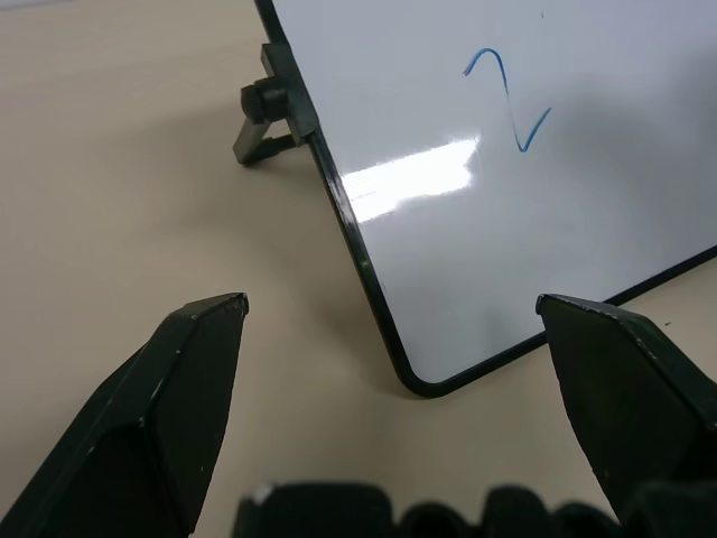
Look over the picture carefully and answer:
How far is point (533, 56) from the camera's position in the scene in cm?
17.2

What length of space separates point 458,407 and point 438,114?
105 mm

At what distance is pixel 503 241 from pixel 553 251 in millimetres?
22

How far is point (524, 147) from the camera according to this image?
0.551 ft

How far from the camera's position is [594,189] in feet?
0.574

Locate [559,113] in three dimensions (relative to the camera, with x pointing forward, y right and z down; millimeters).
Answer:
(174, 80, -62)

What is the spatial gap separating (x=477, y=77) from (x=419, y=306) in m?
0.089

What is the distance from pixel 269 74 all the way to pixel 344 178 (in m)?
0.042

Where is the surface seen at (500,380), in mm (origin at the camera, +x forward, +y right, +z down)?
(161, 52, 40)

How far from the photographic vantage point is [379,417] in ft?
0.506

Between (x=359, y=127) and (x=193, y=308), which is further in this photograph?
(x=359, y=127)

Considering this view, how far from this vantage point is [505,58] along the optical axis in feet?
0.553

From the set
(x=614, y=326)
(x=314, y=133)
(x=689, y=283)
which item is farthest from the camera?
(x=689, y=283)

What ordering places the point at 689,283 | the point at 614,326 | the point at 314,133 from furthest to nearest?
1. the point at 689,283
2. the point at 314,133
3. the point at 614,326

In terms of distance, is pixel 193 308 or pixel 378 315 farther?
pixel 378 315

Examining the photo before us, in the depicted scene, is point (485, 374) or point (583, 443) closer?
point (583, 443)

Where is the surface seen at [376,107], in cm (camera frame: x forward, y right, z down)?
(15.3, 0.6, -5.7)

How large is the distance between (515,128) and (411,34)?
5.2cm

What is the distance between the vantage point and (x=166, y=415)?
6.2cm

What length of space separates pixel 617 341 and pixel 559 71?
141mm

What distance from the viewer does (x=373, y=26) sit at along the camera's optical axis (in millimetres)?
155

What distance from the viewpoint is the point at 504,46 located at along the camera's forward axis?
0.553 feet

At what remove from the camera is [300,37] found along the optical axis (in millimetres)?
147
